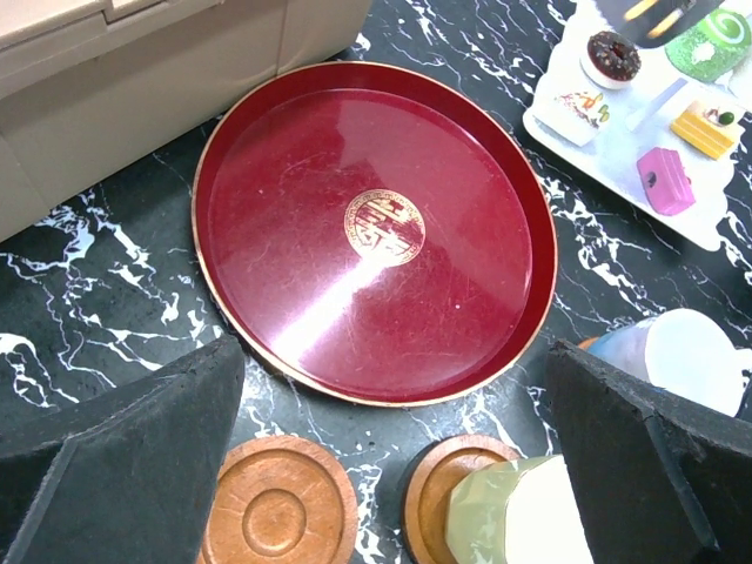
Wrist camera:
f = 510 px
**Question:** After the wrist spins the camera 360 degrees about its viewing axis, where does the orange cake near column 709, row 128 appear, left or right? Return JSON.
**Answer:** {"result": "right"}

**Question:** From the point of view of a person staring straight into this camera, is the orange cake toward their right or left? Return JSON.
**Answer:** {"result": "left"}

